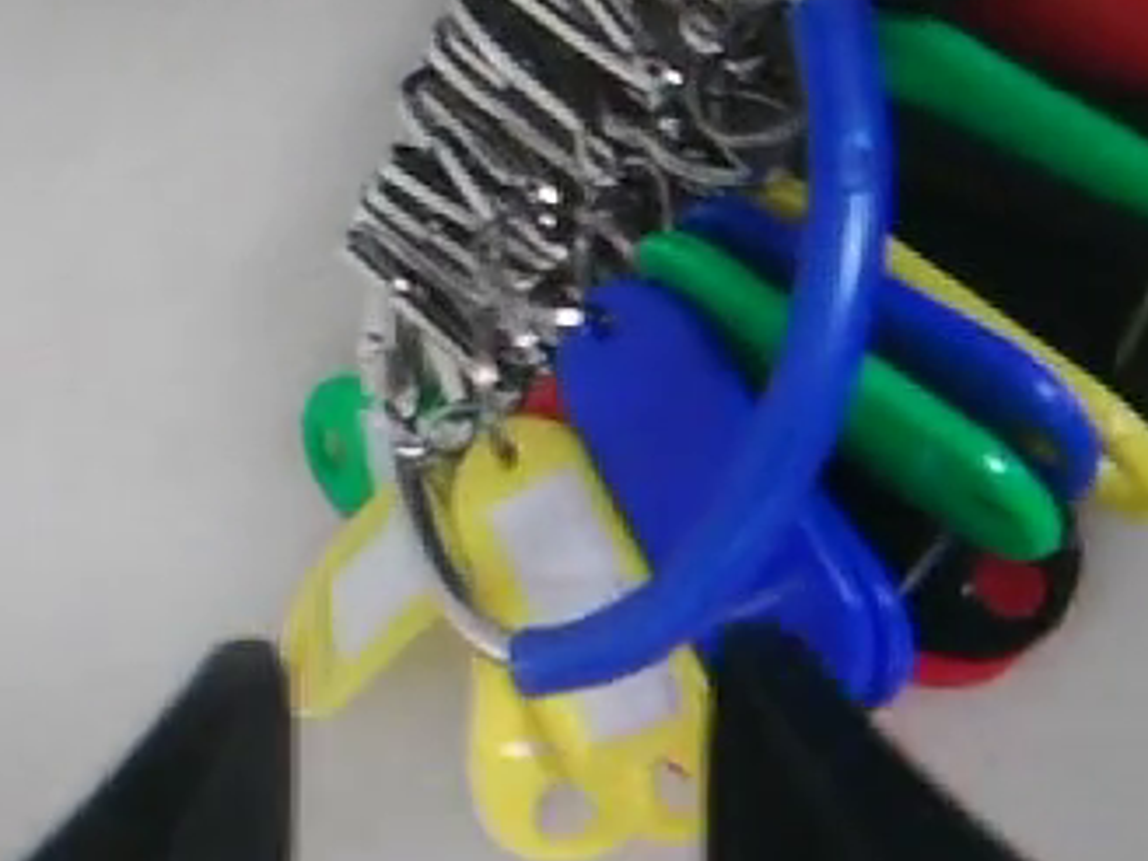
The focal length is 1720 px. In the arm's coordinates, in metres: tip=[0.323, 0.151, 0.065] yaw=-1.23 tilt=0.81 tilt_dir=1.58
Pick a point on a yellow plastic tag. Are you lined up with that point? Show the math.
Yellow plastic tag: at (589, 740)
Going straight down, the gripper lands at: (944, 588)
Gap right in the image ≈ -0.035 m
Gap up in the image ≈ -0.021 m
Image right, in the arm's axes = (cos(yaw), sin(yaw)) = (cos(-1.23), sin(-1.23)) = (0.334, -0.942)
Image up, in the arm's axes = (-sin(yaw), cos(yaw)) = (0.942, 0.334)
Move = gap right * image right + gap up * image up = -0.035 * (0.334, -0.942) + (-0.021) * (0.942, 0.334) = (-0.031, 0.026) m
Target = tip + move = (0.323, 0.151) + (-0.031, 0.026) = (0.292, 0.177) m
Distance to move = sqrt((-0.031)^2 + 0.026^2) = 0.040 m
Lined up (within 0.02 m)? 0.040 >= 0.02, so no
